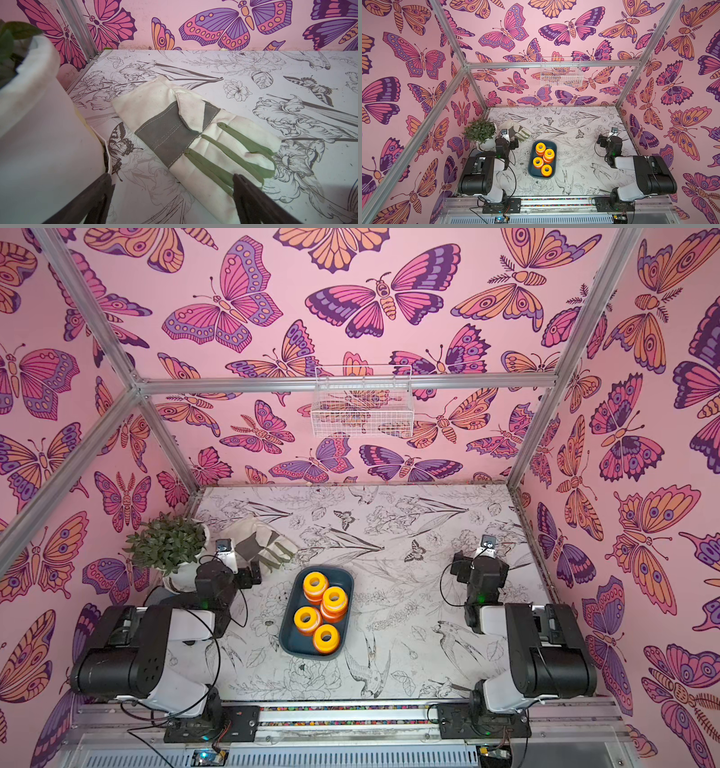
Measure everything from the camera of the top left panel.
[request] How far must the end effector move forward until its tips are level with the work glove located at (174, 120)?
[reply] 12.4 cm
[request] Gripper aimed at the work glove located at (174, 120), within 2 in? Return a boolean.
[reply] true
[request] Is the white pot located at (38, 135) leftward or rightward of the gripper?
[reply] left
